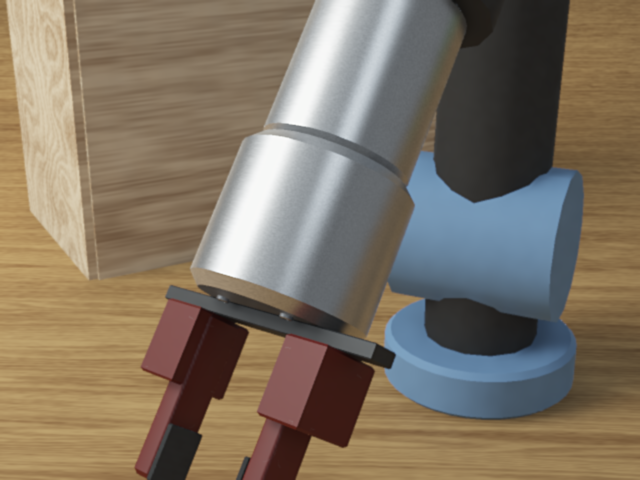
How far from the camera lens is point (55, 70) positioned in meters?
0.860

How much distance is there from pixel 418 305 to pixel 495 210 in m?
0.139

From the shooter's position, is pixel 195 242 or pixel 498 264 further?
pixel 195 242

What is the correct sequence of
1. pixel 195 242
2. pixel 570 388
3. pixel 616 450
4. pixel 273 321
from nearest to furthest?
1. pixel 273 321
2. pixel 616 450
3. pixel 570 388
4. pixel 195 242

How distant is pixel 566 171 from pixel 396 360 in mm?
171

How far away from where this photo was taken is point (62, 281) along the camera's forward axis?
0.888m

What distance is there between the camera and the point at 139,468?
37.6 centimetres

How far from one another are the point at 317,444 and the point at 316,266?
0.326m

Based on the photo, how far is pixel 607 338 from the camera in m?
0.785

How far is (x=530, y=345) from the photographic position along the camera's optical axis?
69.8 cm

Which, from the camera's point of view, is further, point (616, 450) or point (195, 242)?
point (195, 242)

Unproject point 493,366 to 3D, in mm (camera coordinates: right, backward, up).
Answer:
(115, -671, -84)

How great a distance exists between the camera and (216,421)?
2.210ft

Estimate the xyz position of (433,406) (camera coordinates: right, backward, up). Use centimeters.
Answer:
(7.6, -68.0, -11.2)

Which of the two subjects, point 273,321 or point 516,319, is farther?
point 516,319

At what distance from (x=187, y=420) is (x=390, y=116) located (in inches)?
5.38

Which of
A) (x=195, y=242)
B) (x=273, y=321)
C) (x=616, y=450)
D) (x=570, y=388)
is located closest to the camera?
(x=273, y=321)

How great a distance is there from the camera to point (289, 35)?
2.963 feet

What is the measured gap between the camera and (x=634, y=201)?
3.546ft

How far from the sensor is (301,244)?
34.5cm

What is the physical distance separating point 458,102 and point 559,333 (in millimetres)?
189

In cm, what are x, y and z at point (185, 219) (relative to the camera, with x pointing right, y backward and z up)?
(-12.1, -91.2, 1.8)

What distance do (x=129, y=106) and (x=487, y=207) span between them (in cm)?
34.9
